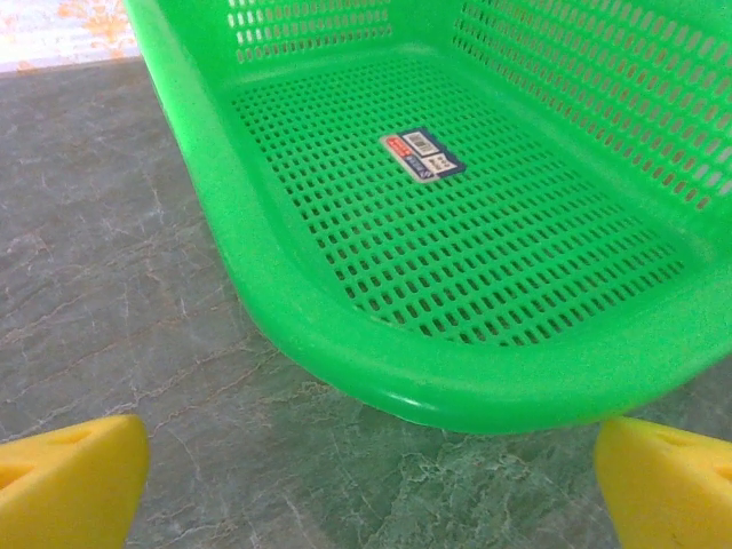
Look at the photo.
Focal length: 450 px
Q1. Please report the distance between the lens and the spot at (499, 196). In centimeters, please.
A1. 25.8 cm.

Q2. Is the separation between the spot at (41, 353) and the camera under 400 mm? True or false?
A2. True.

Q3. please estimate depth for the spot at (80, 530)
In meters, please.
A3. 0.073 m.

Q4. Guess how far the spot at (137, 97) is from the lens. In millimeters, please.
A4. 336 mm.

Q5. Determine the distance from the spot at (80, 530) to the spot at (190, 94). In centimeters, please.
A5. 14.8 cm.

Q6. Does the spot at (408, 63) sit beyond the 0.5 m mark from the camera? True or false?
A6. False.

